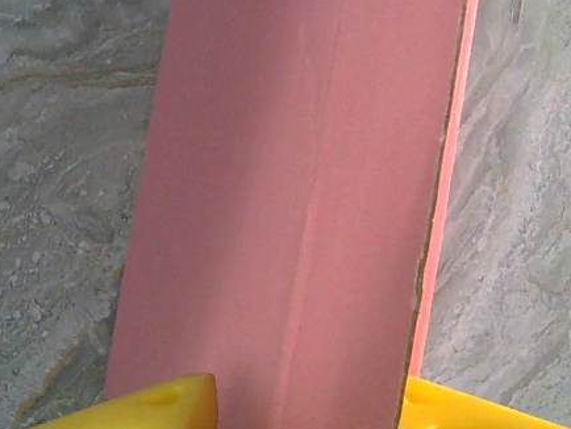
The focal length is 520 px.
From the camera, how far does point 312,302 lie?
8.3 centimetres

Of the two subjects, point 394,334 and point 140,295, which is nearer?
point 394,334

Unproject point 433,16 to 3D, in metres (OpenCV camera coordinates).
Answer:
(0.021, -0.028, 0.074)

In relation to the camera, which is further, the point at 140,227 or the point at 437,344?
the point at 437,344

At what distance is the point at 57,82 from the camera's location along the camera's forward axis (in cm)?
20.6

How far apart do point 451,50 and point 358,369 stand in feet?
0.155

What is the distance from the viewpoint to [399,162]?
0.074 metres

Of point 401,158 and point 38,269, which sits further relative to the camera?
point 38,269

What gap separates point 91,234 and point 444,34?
0.173 m

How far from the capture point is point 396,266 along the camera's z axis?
0.241ft

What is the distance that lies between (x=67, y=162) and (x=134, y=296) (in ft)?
0.217

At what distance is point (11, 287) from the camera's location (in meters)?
0.206

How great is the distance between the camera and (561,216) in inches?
8.93

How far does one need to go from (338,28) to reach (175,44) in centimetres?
11.4

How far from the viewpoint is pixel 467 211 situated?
0.731 ft

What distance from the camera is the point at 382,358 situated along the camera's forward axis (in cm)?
7.3

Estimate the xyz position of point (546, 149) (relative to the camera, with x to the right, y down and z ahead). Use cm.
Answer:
(11.5, -2.9, 22.6)

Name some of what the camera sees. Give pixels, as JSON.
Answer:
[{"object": "flat pink paper box", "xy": [303, 153]}]
